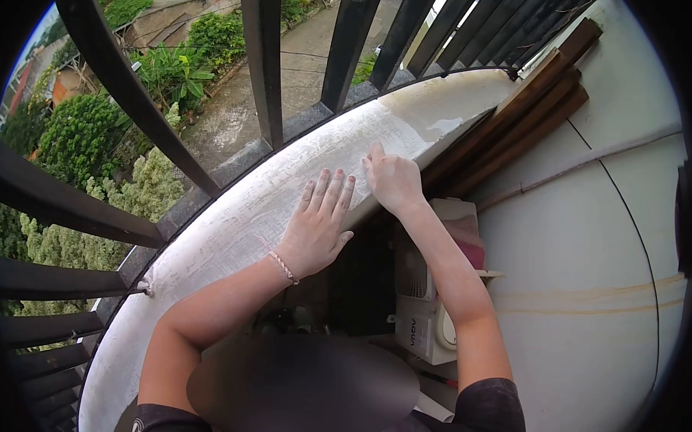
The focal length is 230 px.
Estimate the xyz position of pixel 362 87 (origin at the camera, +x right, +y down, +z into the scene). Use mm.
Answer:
(32, -232, 376)

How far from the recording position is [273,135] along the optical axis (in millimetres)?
279

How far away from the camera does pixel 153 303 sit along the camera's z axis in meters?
0.285

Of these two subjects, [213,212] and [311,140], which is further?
[311,140]

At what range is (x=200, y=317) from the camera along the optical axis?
9.68 inches

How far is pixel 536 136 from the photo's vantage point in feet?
2.222

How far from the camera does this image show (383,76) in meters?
0.347

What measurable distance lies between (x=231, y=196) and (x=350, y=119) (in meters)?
0.276

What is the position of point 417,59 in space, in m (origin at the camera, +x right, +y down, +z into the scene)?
(0.147, -0.314, 0.375)

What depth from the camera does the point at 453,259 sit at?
1.046ft

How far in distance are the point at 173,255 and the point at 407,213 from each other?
1.310 ft

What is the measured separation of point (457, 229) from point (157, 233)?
94.1 cm

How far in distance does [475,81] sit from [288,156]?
670 mm

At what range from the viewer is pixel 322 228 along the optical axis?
34.3 centimetres

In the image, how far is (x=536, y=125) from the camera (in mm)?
642

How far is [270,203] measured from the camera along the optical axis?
1.213 ft

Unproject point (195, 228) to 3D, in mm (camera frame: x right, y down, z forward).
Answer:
(-257, 21, 338)

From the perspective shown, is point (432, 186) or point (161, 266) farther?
point (432, 186)

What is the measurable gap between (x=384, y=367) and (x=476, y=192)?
125.8 centimetres

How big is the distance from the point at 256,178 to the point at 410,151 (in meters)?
0.300
